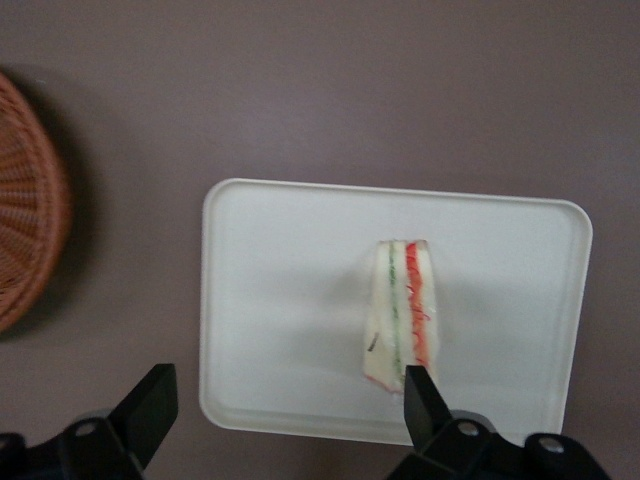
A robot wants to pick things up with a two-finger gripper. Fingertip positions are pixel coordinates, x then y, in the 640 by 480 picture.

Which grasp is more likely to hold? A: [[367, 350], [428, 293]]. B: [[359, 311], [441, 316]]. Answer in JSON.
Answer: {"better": "B", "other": "too_narrow"}

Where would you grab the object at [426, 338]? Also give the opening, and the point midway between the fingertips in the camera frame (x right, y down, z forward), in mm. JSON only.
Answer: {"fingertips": [[356, 313], [442, 313]], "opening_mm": 84, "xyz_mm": [75, 67, 381]}

